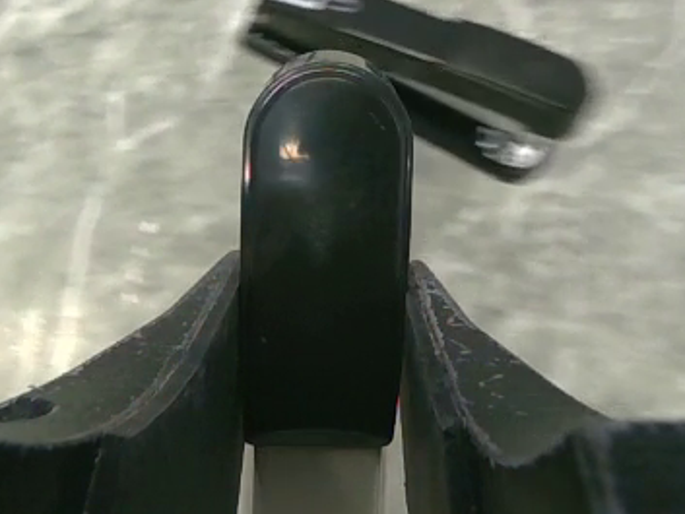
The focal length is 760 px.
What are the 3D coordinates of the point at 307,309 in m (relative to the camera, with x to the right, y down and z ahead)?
(-0.006, 0.009, 0.133)

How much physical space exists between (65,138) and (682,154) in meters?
0.30

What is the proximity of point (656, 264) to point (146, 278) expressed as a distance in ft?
0.78

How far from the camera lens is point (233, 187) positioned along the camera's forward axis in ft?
1.06

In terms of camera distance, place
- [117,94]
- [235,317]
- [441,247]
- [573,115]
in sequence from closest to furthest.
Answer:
[235,317] < [573,115] < [117,94] < [441,247]

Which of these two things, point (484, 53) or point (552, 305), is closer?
point (484, 53)

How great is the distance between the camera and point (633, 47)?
15.35 inches

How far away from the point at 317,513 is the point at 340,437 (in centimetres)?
1.8

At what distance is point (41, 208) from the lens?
11.89 inches

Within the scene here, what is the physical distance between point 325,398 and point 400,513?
0.19 meters

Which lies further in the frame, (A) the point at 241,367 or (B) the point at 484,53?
(B) the point at 484,53

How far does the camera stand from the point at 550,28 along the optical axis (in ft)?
1.25

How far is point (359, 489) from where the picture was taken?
0.15m

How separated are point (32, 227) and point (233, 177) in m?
0.08

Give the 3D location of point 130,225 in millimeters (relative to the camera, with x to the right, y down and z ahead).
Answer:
(-85, -13, 309)

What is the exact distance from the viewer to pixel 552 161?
0.36 metres

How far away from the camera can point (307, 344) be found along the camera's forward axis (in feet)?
0.44

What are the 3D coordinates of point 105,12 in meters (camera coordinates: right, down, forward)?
(-0.103, -0.106, 0.323)

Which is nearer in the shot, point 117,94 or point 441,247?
point 117,94

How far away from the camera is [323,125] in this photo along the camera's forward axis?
0.13m

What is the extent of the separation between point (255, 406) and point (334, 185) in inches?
1.64

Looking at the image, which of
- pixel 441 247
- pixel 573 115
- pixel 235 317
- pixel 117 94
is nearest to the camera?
pixel 235 317

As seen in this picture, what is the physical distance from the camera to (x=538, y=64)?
294 mm
